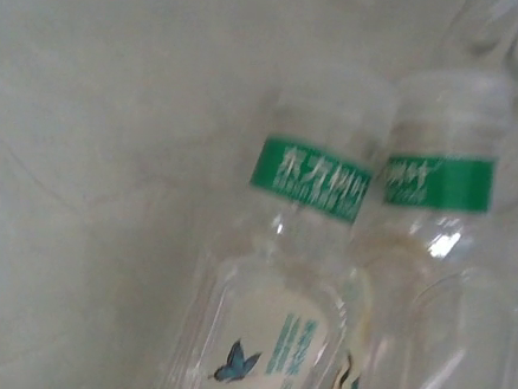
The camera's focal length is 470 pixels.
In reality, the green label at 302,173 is 2 centimetres wide.
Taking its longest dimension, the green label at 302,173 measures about 4 centimetres.
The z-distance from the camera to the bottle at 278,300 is 14 centimetres.
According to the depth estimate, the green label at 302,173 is 15 centimetres from the camera.
